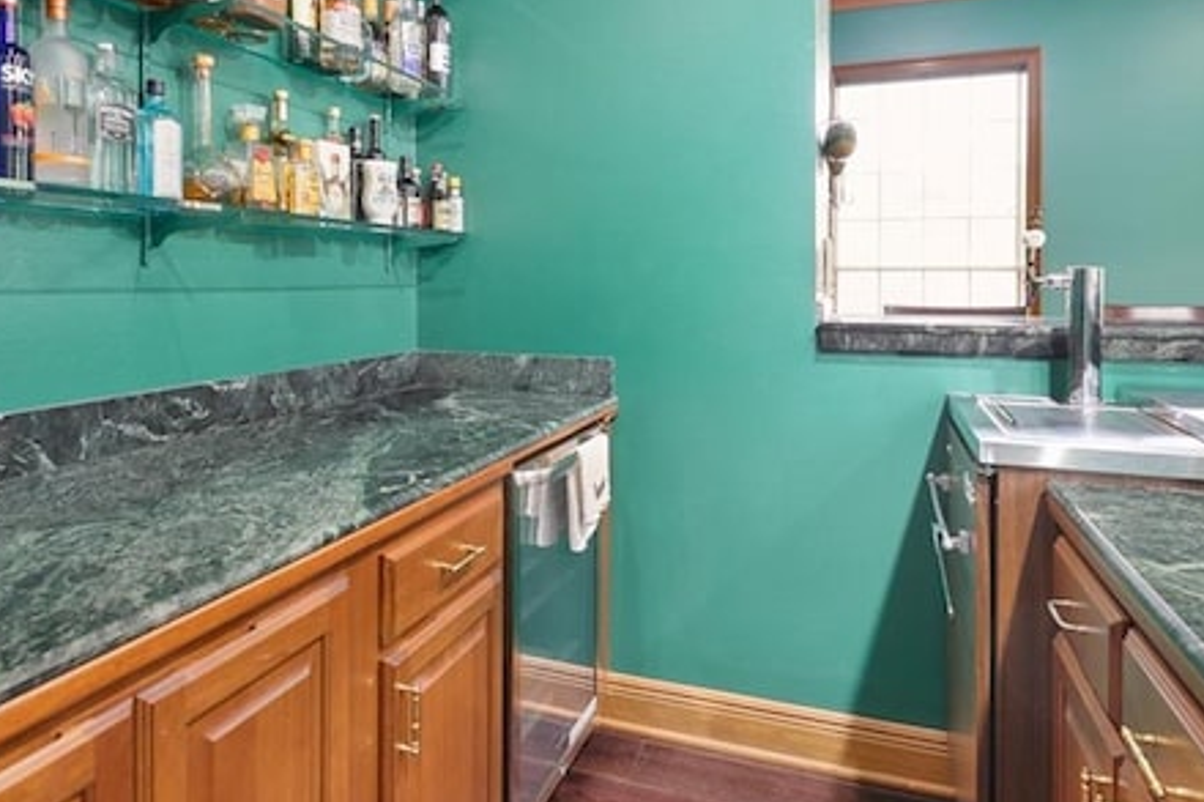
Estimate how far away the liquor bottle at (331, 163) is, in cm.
171.9
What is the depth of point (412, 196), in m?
2.053
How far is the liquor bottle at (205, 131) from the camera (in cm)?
144.6
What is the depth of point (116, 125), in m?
1.234
